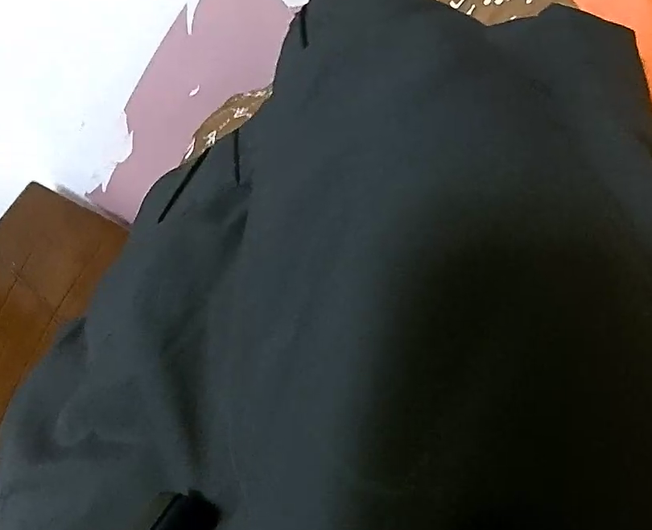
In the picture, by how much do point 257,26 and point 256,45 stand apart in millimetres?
47

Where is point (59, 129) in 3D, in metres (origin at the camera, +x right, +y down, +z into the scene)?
(-0.797, -0.430, 1.285)

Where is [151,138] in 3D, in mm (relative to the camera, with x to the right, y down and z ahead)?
(-489, -363, 1297)

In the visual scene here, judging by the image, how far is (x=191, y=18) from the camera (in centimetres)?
103.9

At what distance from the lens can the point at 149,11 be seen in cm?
103.0

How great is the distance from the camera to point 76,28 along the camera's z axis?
1.06 metres

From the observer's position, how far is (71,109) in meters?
1.24

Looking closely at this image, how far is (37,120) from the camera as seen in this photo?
1266 millimetres

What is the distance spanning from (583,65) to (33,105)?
1.51 m

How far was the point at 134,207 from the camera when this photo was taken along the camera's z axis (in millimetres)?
1480

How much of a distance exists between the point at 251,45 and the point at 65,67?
1.771ft

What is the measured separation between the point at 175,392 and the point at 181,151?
1292 millimetres

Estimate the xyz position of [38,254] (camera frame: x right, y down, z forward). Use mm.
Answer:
(-808, -63, 1221)

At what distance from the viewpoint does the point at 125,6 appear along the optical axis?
3.354ft

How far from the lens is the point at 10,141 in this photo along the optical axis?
1.31m

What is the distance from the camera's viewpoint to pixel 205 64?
1.12 m
